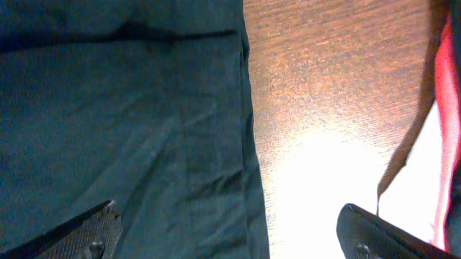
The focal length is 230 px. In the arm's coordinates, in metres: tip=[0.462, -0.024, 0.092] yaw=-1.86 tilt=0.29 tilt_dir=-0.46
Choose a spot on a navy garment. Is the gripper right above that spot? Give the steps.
Navy garment: at (127, 110)
Where the gripper would land: (222, 151)
Gap right in the image ≈ -0.078 m
Gap up in the image ≈ 0.035 m
Image right, in the arm's axes = (cos(yaw), sin(yaw)) = (cos(-1.86), sin(-1.86)) = (-0.285, -0.958)
Image up, in the arm's axes = (-sin(yaw), cos(yaw)) = (0.958, -0.285)
Move = gap right * image right + gap up * image up = -0.078 * (-0.285, -0.958) + 0.035 * (0.958, -0.285) = (0.056, 0.065) m
Target = tip + move = (0.462, -0.024) + (0.056, 0.065) = (0.518, 0.041) m
Distance to move = sqrt(0.056^2 + 0.065^2) = 0.086 m
Lined up (within 0.02 m)? 0.086 >= 0.02, so no
